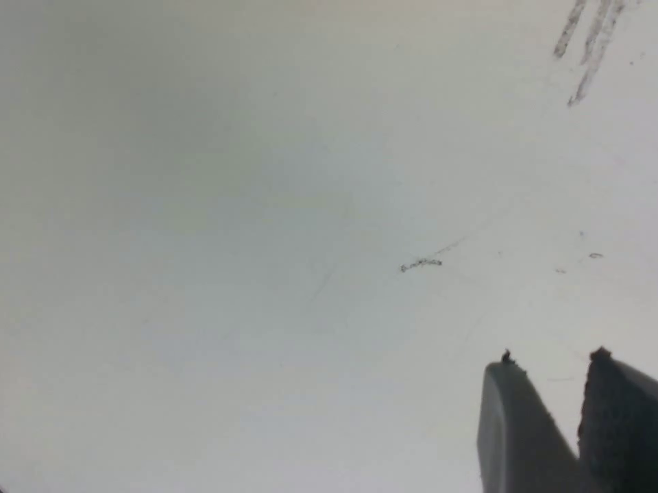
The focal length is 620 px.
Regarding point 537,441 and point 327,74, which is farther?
point 327,74

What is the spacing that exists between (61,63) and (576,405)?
0.294 meters

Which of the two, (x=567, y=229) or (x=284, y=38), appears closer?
(x=567, y=229)

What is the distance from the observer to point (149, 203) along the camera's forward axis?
0.290m

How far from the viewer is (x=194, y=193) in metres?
0.285

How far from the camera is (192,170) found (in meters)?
0.289

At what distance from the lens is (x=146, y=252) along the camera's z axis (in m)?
0.283

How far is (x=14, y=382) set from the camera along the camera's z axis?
0.928 feet

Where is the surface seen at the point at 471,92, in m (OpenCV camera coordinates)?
(0.060, -0.065, 0.265)

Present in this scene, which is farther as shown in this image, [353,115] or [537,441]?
[353,115]

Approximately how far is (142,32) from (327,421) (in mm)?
215

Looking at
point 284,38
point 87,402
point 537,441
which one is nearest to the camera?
point 537,441

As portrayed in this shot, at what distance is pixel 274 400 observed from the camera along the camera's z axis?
25.1 cm

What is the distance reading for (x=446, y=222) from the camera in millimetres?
253

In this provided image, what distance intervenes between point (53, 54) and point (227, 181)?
5.18 inches

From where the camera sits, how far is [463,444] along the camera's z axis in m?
0.229

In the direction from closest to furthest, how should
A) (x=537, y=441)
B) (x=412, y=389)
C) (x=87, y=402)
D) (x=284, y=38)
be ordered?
(x=537, y=441) < (x=412, y=389) < (x=87, y=402) < (x=284, y=38)

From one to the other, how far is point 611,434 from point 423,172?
0.173 metres

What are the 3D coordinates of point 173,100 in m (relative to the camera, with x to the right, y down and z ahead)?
(-0.075, -0.071, 0.302)

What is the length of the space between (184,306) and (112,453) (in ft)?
0.226

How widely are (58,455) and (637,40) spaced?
296mm

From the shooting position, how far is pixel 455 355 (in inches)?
9.39

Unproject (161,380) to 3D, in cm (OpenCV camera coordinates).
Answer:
(-7.2, 5.8, 26.5)
